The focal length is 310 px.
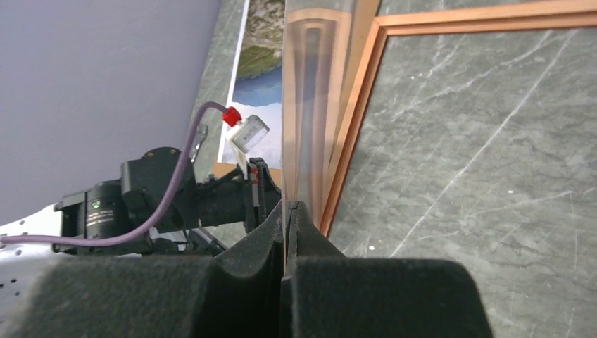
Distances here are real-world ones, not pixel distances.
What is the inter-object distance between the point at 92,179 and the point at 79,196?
1.471 ft

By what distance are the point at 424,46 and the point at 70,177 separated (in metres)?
0.755

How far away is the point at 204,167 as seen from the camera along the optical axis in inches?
27.99

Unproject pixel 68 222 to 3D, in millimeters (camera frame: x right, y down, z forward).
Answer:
(-254, 60, 326)

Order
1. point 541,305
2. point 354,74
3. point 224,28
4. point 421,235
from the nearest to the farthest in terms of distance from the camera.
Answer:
point 541,305 → point 421,235 → point 354,74 → point 224,28

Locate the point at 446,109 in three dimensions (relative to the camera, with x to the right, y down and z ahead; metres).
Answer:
(0.169, -0.069, 0.360)

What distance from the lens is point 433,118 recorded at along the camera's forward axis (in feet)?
1.209

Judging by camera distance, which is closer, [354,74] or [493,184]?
[493,184]

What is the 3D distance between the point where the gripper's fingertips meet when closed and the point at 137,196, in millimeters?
221

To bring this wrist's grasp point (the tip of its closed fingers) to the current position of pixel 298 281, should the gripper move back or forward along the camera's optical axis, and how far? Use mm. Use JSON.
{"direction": "back", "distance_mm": 117}

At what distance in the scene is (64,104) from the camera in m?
0.634

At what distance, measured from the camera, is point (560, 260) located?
273 mm

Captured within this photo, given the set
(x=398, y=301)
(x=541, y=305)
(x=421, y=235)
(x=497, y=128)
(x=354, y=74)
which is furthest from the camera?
(x=354, y=74)

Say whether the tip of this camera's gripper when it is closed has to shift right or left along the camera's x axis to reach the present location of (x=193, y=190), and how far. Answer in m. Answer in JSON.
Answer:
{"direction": "left", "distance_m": 0.117}

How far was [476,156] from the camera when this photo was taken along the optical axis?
33.1 cm

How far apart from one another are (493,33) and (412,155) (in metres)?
0.160

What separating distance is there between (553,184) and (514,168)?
3.5 cm

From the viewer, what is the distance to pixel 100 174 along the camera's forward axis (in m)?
0.712

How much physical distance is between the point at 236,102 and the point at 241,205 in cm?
33.2

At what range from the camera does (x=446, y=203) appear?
34.5cm

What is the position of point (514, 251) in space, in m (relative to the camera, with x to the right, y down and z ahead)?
(0.206, 0.082, 0.296)

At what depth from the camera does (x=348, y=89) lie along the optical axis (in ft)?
1.491

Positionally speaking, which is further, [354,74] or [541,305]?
[354,74]

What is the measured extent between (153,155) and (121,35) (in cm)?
52.2

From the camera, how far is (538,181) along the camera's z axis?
0.291m

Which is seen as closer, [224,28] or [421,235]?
[421,235]

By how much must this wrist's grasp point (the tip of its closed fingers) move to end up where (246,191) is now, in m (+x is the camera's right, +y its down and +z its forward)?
(-0.064, 0.011, 0.225)
